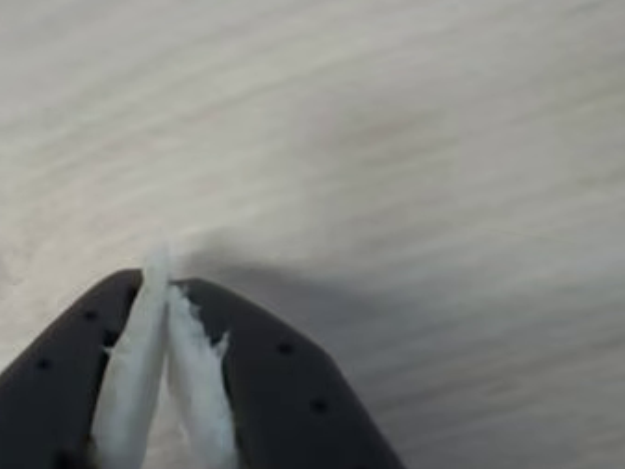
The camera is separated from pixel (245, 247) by 11.9cm.
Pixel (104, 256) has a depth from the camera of 11.8cm.
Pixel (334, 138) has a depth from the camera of 12.0cm.
